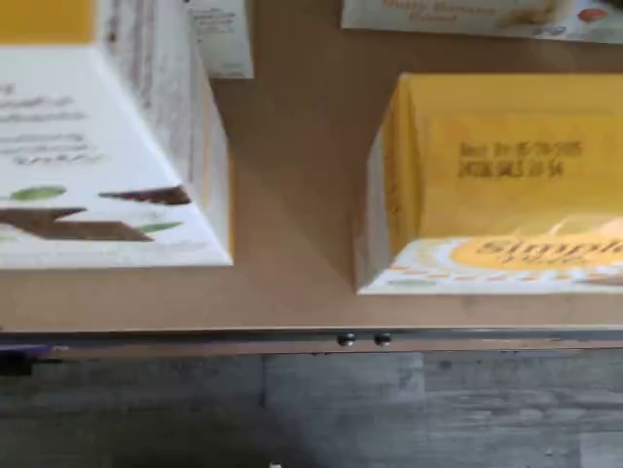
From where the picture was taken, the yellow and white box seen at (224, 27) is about 9.9 inches away.
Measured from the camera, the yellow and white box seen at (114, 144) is 4.8 inches away.
